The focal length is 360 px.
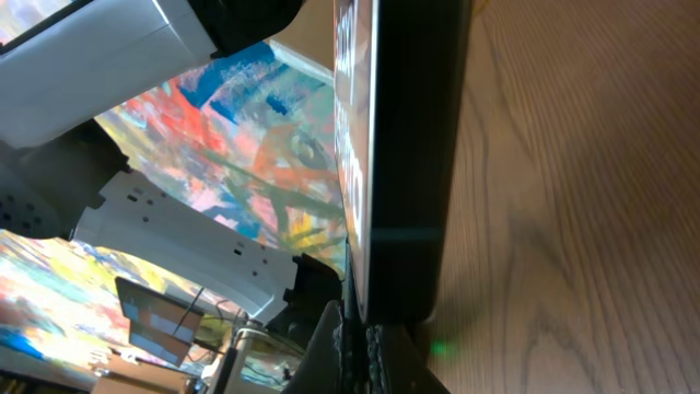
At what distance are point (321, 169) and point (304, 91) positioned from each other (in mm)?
251

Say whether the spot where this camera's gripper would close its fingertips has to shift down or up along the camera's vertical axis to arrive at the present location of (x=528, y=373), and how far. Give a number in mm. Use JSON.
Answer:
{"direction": "down", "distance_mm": 101}

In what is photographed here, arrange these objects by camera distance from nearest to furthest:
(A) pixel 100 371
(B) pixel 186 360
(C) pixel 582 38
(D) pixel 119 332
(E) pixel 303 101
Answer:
(C) pixel 582 38
(E) pixel 303 101
(B) pixel 186 360
(D) pixel 119 332
(A) pixel 100 371

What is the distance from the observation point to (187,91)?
0.916m

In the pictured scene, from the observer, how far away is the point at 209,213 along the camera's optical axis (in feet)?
4.224

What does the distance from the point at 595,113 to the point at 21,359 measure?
190.13 inches

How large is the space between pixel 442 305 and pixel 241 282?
0.722 feet

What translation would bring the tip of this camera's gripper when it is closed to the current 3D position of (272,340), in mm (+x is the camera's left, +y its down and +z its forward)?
(76, 116, 272)

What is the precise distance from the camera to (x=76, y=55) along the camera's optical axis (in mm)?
205

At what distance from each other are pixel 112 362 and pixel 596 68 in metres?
3.798

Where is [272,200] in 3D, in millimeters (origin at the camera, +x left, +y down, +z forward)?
(244, 19, 1177)

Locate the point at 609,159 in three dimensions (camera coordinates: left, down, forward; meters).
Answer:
(-0.210, -0.029, 0.281)

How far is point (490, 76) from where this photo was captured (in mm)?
521

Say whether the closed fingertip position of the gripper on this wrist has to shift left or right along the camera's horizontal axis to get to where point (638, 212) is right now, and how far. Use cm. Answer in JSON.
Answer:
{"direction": "right", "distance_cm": 20.2}

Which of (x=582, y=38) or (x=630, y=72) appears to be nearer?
(x=630, y=72)

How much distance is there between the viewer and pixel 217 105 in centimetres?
93.3

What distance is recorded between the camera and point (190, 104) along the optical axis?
37.20 inches

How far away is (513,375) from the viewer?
278 millimetres

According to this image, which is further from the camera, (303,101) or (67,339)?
(67,339)

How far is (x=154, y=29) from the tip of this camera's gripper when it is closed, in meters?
0.192

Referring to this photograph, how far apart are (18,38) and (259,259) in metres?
0.242

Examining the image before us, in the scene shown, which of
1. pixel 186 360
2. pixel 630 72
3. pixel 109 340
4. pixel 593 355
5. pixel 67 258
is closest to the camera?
pixel 593 355

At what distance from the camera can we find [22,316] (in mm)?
2520

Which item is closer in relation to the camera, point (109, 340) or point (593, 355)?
point (593, 355)

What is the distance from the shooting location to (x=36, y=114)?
23.3 cm

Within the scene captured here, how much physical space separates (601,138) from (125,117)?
1134 millimetres

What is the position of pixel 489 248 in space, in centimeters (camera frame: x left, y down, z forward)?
(-14.8, 5.6, 36.6)
